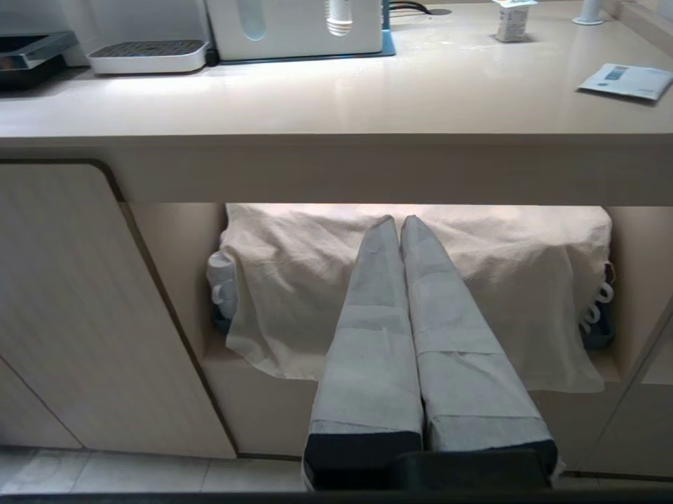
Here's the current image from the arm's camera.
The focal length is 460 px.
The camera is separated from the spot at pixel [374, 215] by 35 in.
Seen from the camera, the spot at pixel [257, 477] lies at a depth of 45 in.
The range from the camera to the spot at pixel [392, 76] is 27 in.
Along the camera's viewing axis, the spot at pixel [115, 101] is 27 in out.
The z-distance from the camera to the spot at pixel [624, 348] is 32 in.
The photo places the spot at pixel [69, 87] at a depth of 30 in.
